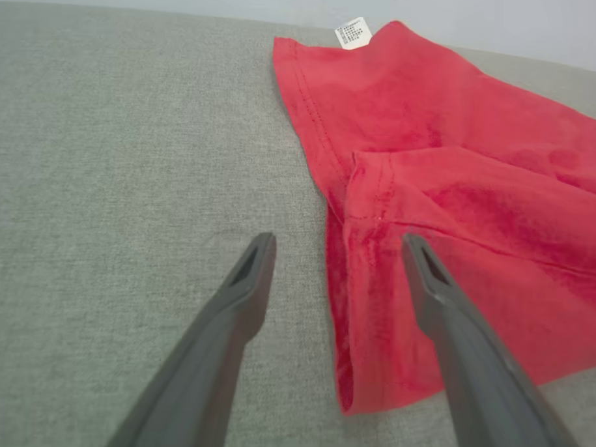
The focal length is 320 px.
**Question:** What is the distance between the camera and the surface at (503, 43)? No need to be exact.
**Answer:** 20 inches

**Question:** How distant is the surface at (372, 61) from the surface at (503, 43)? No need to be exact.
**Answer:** 18 inches

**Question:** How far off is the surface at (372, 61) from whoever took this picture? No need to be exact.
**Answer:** 8 inches

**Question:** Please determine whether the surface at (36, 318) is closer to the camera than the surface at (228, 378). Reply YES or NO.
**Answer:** NO

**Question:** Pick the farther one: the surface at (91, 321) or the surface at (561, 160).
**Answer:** The surface at (561, 160)

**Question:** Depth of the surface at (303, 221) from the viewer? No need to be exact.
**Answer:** 6 inches

